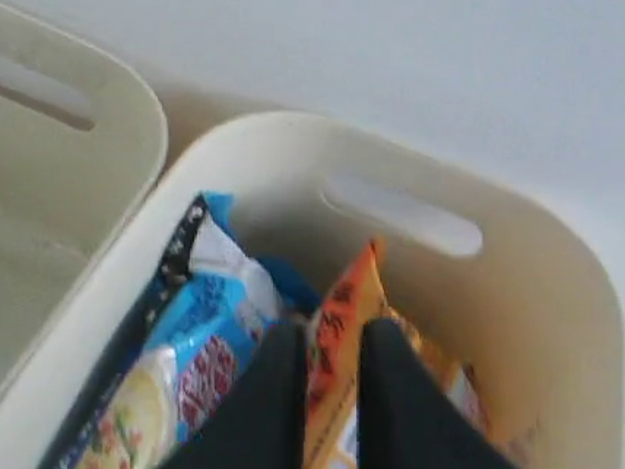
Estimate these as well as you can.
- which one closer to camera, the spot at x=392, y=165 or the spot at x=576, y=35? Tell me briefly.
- The spot at x=576, y=35 is in front.
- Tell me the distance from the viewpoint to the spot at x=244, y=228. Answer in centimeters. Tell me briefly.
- It's 31.4 cm away.
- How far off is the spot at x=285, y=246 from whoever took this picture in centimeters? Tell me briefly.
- Roughly 32.5 cm.
